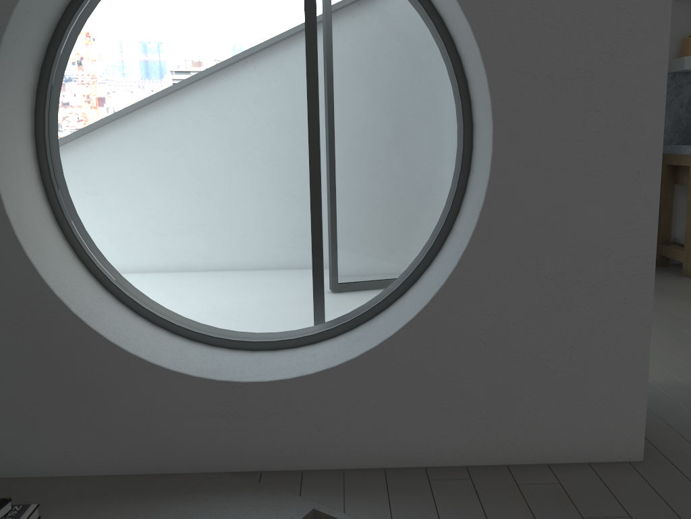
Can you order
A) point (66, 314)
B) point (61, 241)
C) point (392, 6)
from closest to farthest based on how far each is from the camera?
point (66, 314) → point (61, 241) → point (392, 6)

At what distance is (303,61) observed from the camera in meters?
21.5

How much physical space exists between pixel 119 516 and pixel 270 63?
69.2ft

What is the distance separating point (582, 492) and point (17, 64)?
83.4 inches

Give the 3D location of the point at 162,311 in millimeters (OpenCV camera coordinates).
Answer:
(-5744, 2181, 18753)

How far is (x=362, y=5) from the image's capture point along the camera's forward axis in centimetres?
4605

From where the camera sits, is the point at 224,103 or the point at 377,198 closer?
the point at 224,103

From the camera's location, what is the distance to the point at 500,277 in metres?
1.82

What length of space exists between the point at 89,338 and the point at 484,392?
1236 millimetres

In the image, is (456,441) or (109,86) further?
(109,86)

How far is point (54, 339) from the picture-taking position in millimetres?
1835

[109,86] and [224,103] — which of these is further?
[109,86]

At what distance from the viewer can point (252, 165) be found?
2195cm

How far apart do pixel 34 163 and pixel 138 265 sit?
66.8 ft

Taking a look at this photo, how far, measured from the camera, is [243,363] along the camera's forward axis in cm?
200

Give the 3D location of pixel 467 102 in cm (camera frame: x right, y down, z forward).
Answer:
(41, -46, 199)

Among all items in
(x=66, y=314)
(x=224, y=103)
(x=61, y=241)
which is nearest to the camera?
(x=66, y=314)

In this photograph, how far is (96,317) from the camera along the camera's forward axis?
74.6 inches

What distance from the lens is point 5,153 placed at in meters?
1.81

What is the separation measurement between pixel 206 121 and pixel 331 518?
69.2ft

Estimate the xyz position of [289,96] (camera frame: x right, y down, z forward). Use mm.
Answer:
(-2046, -5242, 21721)

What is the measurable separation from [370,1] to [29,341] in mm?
48001

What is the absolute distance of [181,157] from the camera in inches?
848
